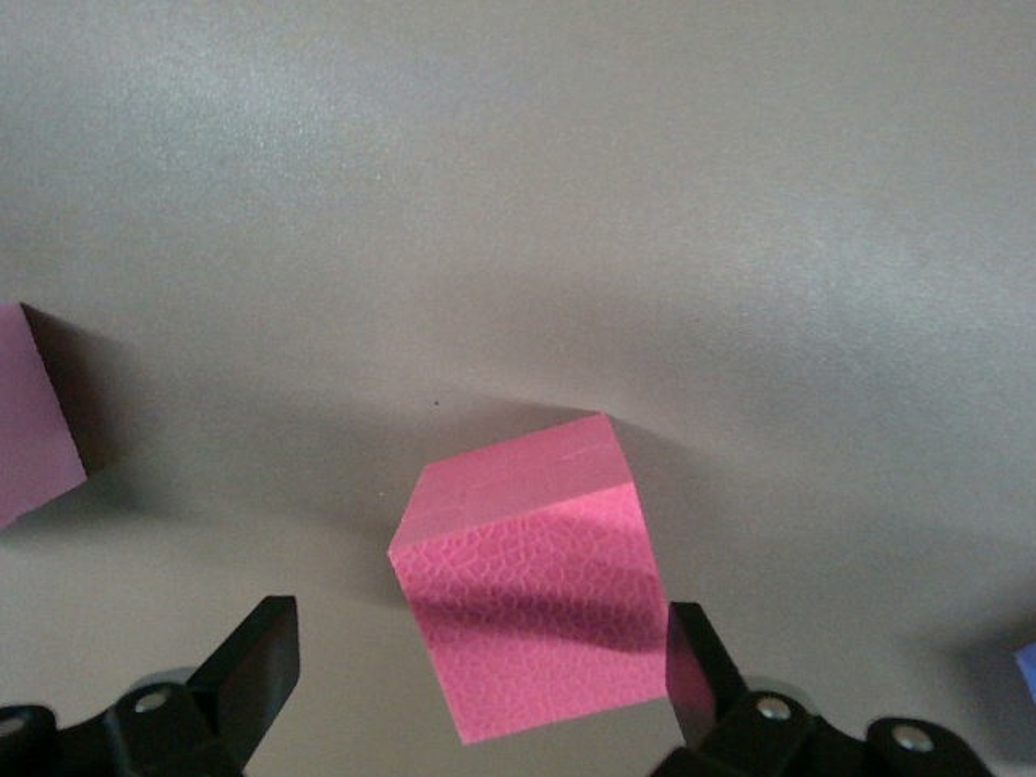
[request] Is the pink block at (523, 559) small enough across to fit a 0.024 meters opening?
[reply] no
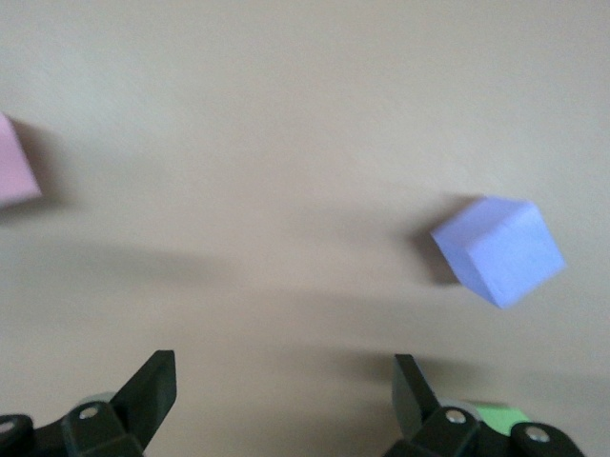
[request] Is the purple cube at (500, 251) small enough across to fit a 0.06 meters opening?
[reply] no
